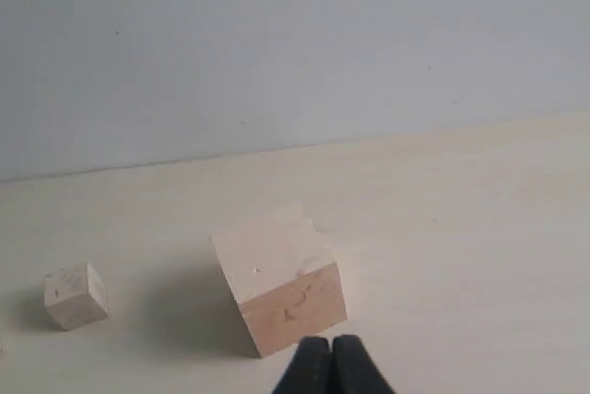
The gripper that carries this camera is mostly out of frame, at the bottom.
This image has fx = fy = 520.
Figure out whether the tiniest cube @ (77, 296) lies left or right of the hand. left
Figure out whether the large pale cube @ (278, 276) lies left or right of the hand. left
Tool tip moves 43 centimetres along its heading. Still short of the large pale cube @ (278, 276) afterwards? no
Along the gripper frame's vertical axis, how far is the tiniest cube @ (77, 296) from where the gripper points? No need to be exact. down by 0.14 metres
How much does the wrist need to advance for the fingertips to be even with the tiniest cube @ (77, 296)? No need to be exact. 0.31 metres
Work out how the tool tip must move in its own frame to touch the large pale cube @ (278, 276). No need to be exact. left by 0.03 metres / down by 0.09 metres / forward by 0.25 metres
